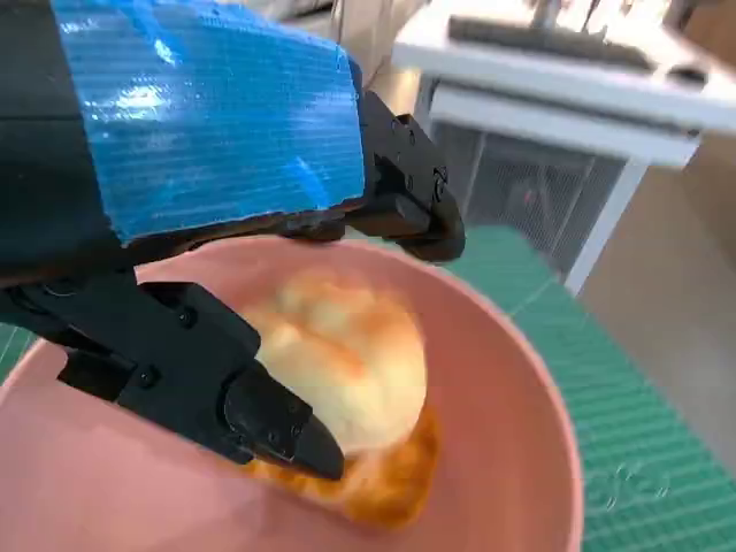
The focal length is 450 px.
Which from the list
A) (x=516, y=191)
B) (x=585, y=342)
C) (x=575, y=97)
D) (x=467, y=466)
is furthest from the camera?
(x=516, y=191)

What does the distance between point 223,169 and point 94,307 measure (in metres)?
0.030

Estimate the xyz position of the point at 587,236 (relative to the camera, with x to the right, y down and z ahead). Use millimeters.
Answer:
(590, -114, 1201)

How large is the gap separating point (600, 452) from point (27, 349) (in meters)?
0.351

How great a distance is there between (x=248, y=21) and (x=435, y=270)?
0.168m

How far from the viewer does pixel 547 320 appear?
13.73 inches

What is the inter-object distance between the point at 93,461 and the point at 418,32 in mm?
954

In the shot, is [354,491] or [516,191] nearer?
[354,491]

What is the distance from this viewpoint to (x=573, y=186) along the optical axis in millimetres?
1147

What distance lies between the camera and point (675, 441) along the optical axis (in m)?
0.272

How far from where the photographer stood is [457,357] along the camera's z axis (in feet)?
0.719

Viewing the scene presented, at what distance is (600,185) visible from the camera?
1.127m

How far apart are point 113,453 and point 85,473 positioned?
0.046 ft

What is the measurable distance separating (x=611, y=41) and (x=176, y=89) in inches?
43.37

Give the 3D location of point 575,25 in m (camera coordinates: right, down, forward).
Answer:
(0.486, -0.588, 1.038)

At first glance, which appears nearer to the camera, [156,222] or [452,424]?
[156,222]

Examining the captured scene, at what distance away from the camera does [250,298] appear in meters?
0.225

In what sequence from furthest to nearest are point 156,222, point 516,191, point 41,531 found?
point 516,191 > point 41,531 > point 156,222

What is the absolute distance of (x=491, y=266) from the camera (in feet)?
1.306

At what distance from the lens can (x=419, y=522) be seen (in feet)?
0.631

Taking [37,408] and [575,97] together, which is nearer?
[37,408]

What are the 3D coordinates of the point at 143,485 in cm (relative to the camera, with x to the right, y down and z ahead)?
(-9.3, 8.6, 18.5)

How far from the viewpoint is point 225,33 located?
0.221 ft
